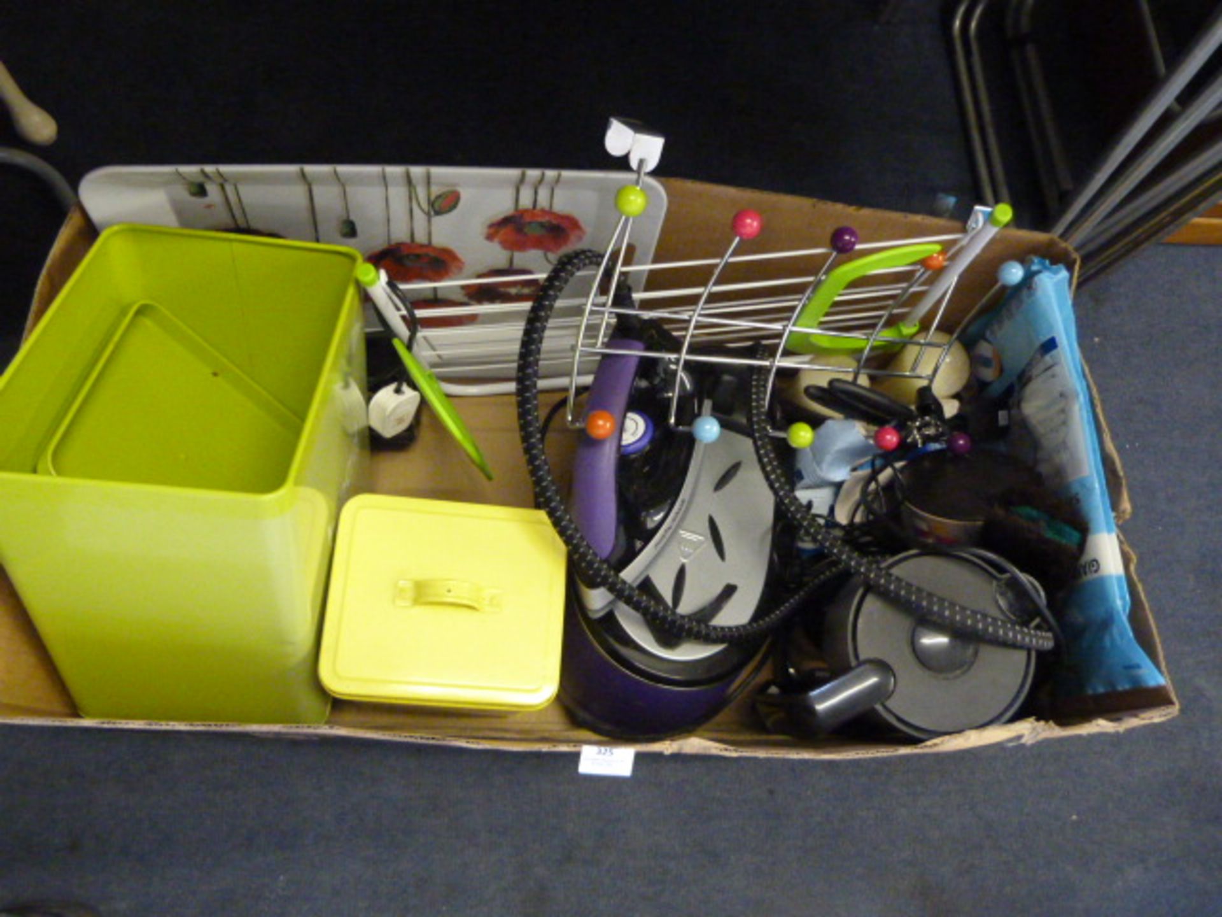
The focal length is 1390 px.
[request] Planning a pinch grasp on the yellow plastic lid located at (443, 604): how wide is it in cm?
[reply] about 18.0cm
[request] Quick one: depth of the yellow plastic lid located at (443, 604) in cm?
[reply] about 106.4cm
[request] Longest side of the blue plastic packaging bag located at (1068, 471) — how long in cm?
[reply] about 34.7cm
